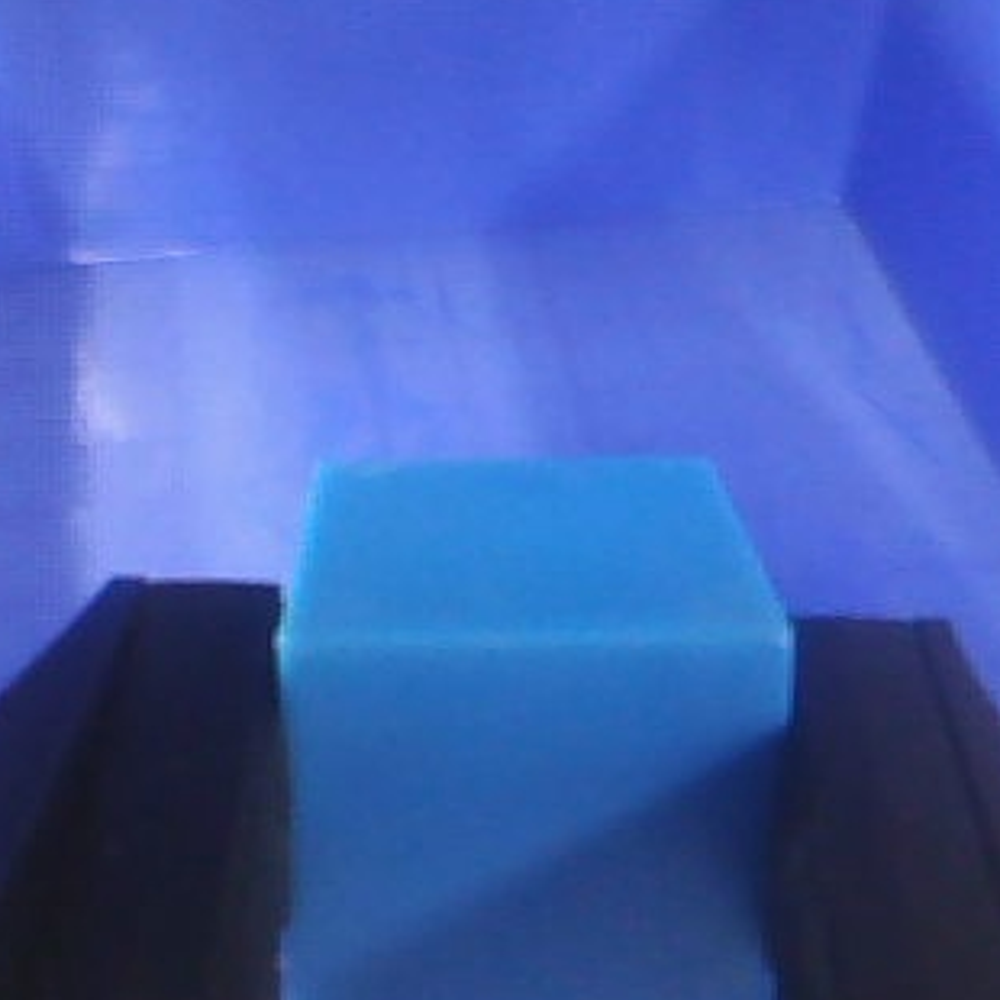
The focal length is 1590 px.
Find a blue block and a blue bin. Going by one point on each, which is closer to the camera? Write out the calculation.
Blue block: at (537, 653), depth ≈ 10.1 cm
Blue bin: at (162, 133), depth ≈ 51.5 cm
Depths: 10.1 < 51.5
Closer to the camera: blue block
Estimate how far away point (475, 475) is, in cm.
12.1
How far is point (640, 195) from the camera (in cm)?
56.4
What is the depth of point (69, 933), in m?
0.077
